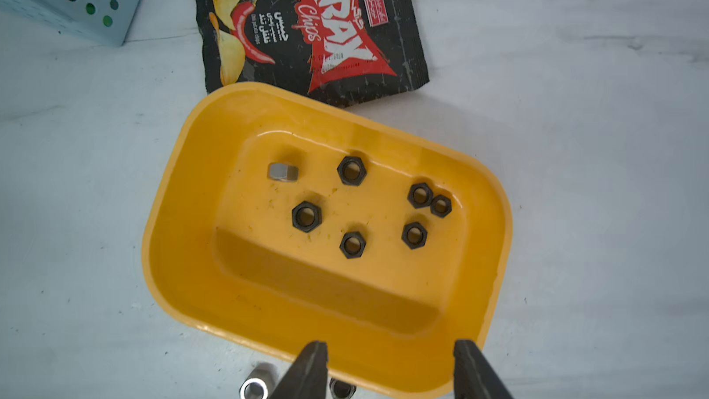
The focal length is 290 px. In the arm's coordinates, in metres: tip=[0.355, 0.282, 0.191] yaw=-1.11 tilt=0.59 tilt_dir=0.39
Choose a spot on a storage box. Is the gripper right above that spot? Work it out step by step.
Storage box: pixel (171, 180)
Where the gripper would land: (383, 275)
Offset right in the image ~ -0.150 m
Offset up in the image ~ 0.068 m
Image right, in the arm's axes = (cos(yaw), sin(yaw)) = (cos(-1.11), sin(-1.11)) = (0.445, -0.896)
Image up, in the arm's axes = (-sin(yaw), cos(yaw)) = (0.896, 0.445)
Move = offset right * image right + offset up * image up = -0.150 * (0.445, -0.896) + 0.068 * (0.896, 0.445) = (-0.006, 0.165) m
New position = tip + move = (0.355, 0.282) + (-0.006, 0.165) = (0.349, 0.447) m
Distance to move = sqrt((-0.006)**2 + 0.165**2) = 0.165 m
Lined up (within 0.02 m)? 0.165 >= 0.02, so no
